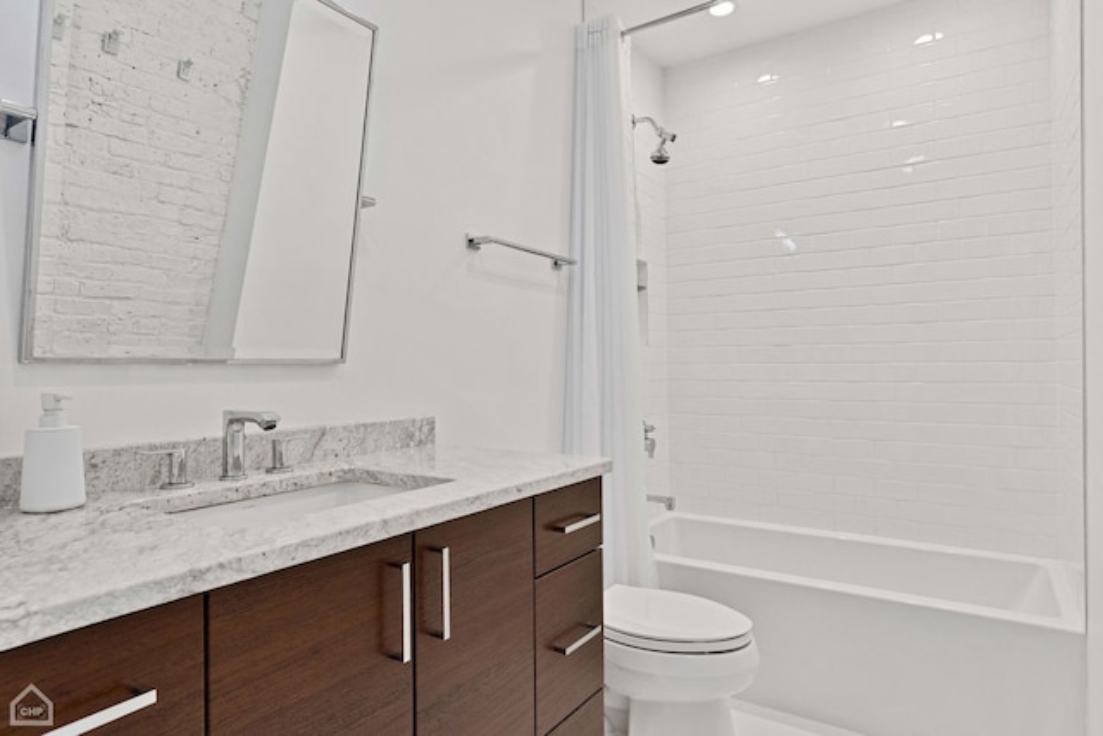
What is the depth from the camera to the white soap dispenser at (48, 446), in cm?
97.1
